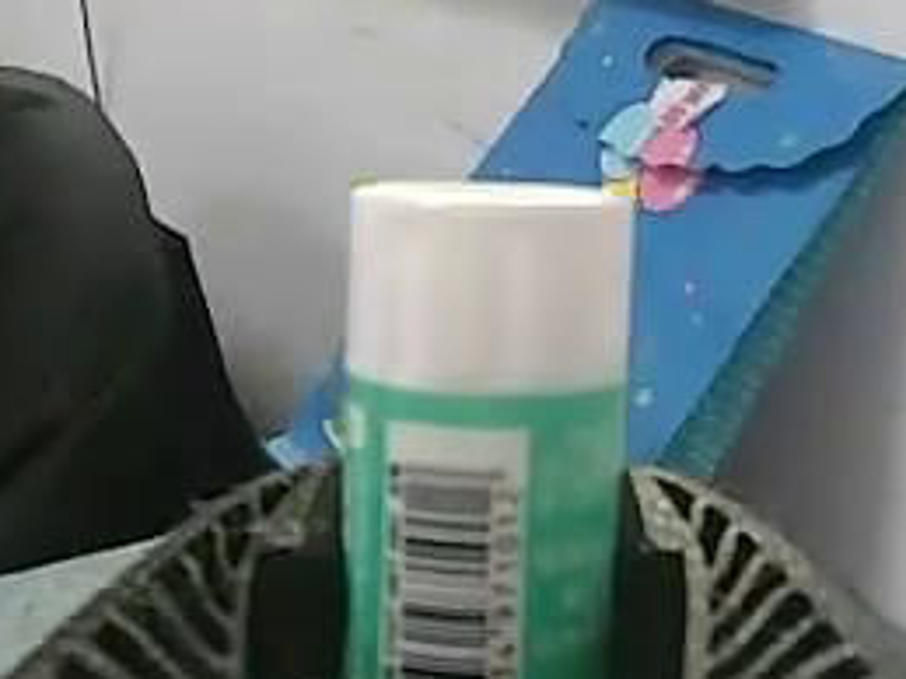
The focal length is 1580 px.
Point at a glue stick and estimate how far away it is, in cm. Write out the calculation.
Location: (484, 369)
Edges: (349, 607), (607, 615)
Size in pixels = sqrt((607 - 349)^2 + (615 - 607)^2) = 258 px
Physical size: about 2.0 cm
Depth = focal length * physical size / size in pixels = 1580 * 2.0 / 258 = 12.2 cm
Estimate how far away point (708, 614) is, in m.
0.109
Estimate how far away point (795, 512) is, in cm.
65.8
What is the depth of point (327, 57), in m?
0.930
